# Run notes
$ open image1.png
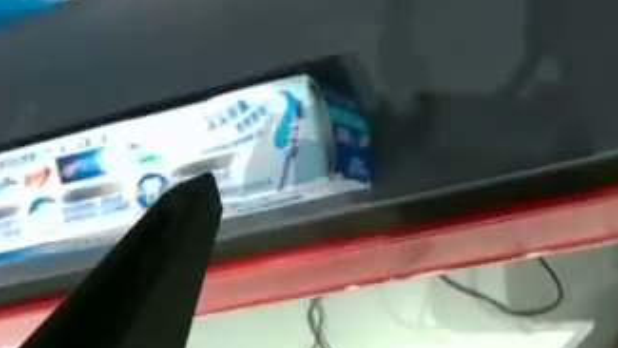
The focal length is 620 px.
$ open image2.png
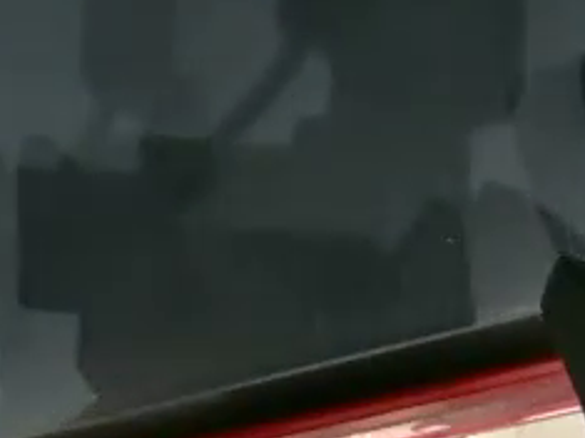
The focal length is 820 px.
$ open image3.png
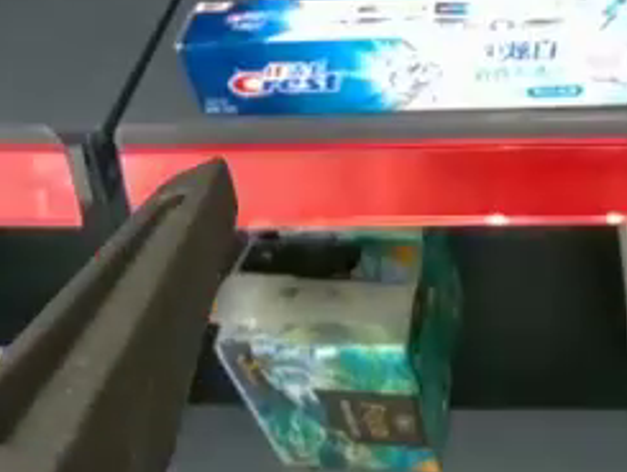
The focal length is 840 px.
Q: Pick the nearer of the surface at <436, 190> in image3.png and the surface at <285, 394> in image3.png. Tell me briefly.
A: I'd say the surface at <436, 190> in image3.png.
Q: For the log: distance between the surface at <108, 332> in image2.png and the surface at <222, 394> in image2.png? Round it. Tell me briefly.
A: Around 0.03 m.
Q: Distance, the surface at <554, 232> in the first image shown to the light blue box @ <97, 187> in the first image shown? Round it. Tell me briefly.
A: Just about 0.15 m.
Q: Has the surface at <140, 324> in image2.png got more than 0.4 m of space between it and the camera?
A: no
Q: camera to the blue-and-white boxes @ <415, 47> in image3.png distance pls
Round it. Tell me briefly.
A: Roughly 0.36 m.
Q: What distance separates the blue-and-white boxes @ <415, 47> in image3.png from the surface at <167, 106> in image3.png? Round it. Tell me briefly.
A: 0.12 m or so.
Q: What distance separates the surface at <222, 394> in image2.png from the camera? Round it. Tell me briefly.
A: Depth: 0.17 m.
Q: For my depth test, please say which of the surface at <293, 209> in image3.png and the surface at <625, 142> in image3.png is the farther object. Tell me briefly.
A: the surface at <293, 209> in image3.png
